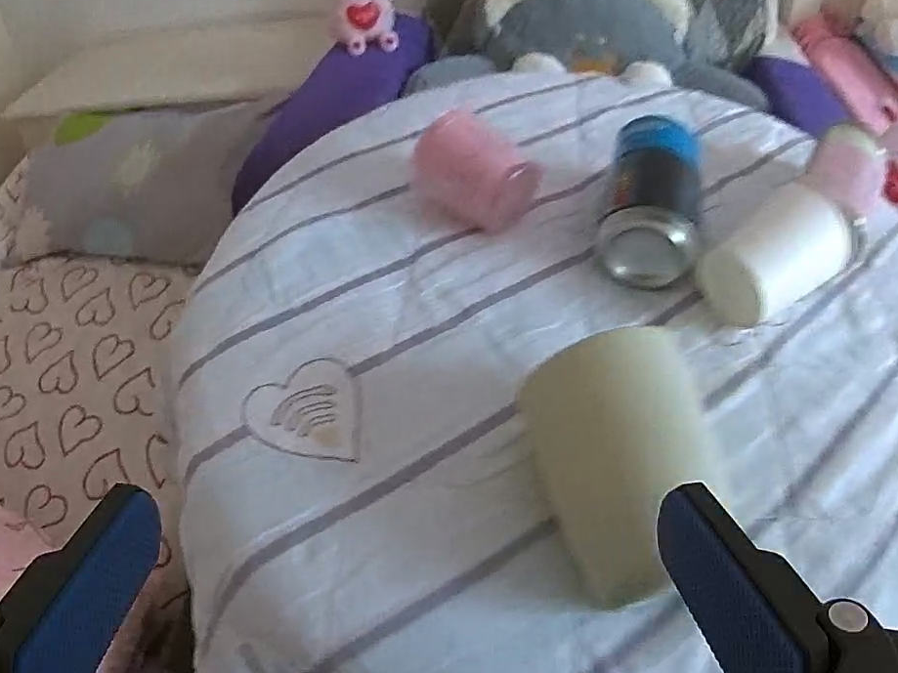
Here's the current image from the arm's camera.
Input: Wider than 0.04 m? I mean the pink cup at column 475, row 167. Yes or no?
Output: yes
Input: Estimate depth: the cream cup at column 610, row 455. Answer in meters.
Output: About 0.226 m.
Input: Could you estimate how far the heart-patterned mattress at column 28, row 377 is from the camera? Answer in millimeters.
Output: Approximately 921 mm.
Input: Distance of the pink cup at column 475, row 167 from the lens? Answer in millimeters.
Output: It's roughly 369 mm from the lens.
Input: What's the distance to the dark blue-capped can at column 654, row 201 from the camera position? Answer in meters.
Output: Looks like 0.323 m.
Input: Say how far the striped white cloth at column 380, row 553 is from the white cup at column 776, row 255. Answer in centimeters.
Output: The distance is about 26.6 cm.
